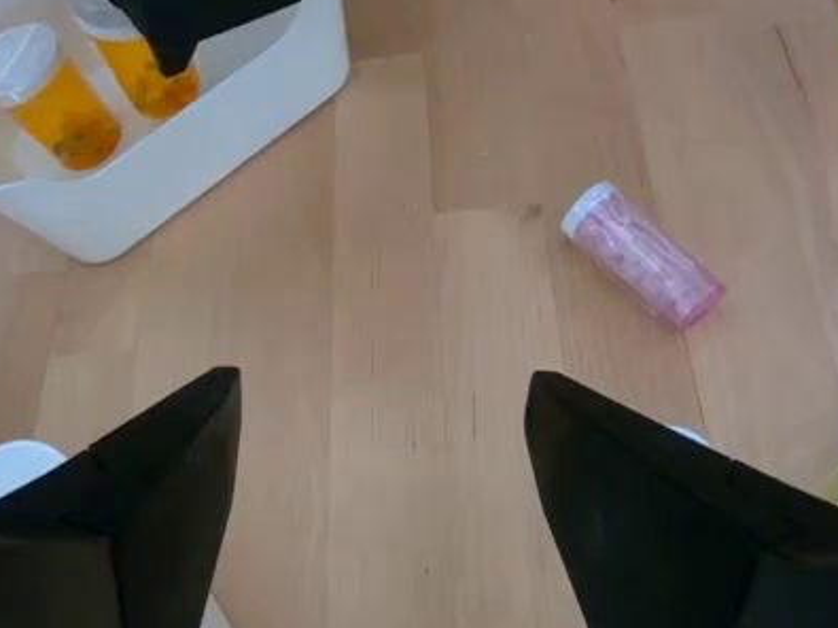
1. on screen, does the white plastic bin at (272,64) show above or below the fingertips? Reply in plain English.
The white plastic bin at (272,64) appears above the fingertips in the picture.
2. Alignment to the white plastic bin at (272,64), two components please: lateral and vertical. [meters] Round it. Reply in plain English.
Slide 0.03 m to the left and 0.04 m up.
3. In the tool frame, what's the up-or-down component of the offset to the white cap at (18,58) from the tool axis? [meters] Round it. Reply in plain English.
Offset is 0.05 m up.
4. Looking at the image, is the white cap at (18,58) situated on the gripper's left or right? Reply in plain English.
I'd say left.
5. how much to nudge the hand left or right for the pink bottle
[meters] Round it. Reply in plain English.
Approximately 0.10 m to the right.
